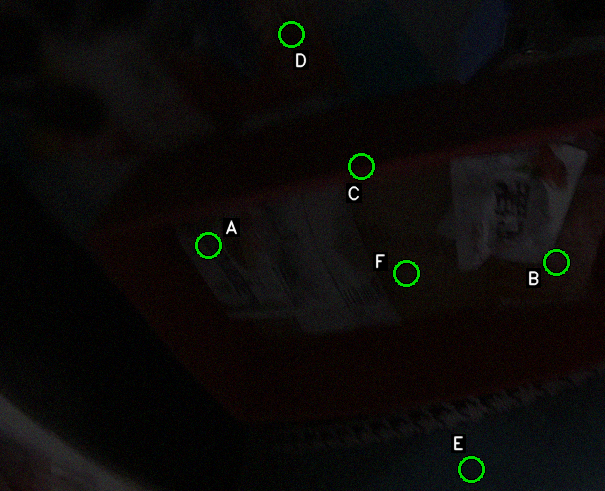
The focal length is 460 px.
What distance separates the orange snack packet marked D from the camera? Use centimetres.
18.3 centimeters
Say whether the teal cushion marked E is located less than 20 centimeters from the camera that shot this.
no
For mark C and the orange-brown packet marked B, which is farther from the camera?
the orange-brown packet marked B
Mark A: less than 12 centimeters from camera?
no
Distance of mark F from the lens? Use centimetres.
28.9 centimeters
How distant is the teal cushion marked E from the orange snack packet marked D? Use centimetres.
27.6 centimeters
